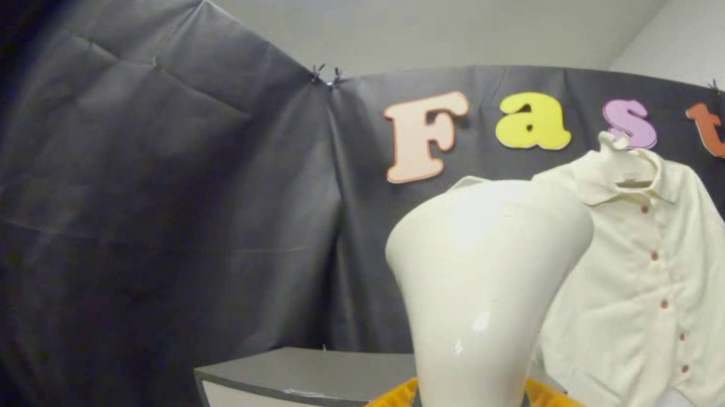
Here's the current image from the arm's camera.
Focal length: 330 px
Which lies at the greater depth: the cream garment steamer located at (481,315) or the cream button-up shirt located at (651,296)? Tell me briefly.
The cream button-up shirt lies farther out.
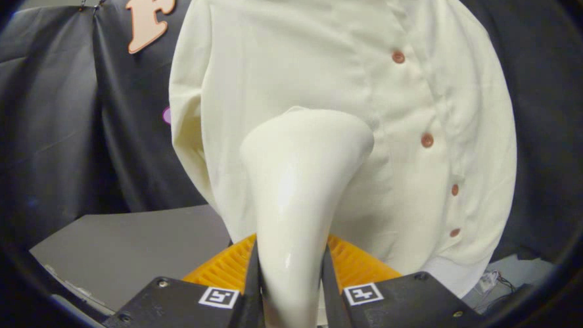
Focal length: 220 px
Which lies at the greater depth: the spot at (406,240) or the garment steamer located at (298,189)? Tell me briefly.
The spot at (406,240) lies farther out.
